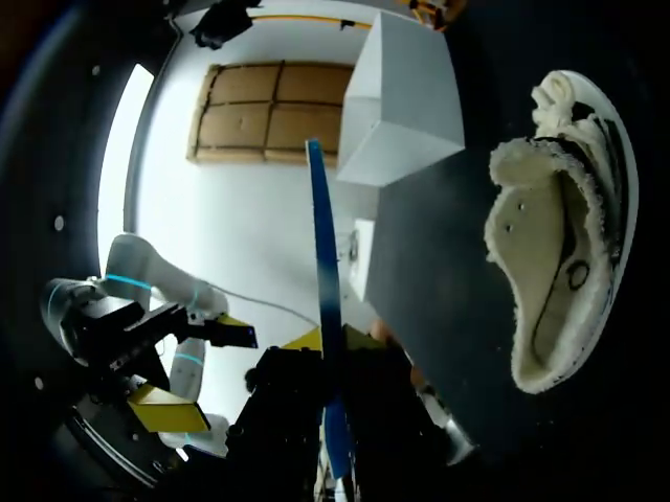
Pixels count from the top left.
* **camera depth of the point at (236, 187) (centimetres):** 139
* **farther item, the point at (204, 226) vs the point at (410, 135):** point at (204, 226)
* **viewer distance to the point at (239, 298) (centimetres):** 151
